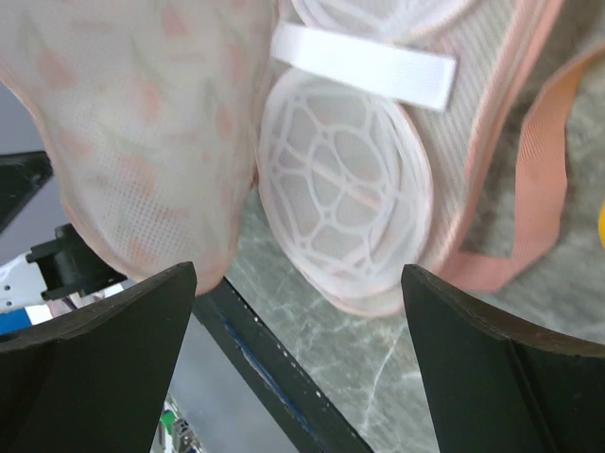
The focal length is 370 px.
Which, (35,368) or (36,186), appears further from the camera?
(36,186)

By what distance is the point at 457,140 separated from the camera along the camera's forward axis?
0.18 meters

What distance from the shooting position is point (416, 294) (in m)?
0.13

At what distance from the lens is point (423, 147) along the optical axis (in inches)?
7.41

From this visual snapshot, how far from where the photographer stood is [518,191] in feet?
0.55

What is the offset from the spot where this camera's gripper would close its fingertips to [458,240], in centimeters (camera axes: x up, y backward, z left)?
(1.0, -4.4, -8.3)

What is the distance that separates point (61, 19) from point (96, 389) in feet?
0.68

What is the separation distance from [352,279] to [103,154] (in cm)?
17.5

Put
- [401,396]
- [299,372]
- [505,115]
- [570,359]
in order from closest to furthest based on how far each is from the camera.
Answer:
[570,359] → [505,115] → [401,396] → [299,372]

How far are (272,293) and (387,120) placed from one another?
22.5cm

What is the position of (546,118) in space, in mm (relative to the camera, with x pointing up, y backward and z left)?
(45, -156, -101)

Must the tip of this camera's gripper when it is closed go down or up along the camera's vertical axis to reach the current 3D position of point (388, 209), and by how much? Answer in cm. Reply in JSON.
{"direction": "up", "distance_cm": 2.8}

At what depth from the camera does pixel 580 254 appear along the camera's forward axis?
169mm

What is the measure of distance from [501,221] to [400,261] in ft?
0.19

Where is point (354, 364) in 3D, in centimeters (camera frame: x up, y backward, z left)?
(-11.9, -31.4, -3.8)

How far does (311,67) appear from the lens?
217mm

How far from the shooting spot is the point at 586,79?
149mm

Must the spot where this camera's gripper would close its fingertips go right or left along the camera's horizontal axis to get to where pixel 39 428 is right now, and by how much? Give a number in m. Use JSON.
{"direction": "left", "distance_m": 0.044}

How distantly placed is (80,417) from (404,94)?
175mm

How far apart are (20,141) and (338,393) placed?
24.95 inches

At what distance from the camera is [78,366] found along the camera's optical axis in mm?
76

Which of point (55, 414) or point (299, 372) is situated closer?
point (55, 414)

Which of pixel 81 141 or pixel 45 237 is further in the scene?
pixel 45 237

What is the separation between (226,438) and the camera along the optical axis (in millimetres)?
608

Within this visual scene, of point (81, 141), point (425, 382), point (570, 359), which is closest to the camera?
point (570, 359)

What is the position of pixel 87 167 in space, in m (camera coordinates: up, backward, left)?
(0.034, -0.220, 0.132)

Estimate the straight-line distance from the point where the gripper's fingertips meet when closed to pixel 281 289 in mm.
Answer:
217
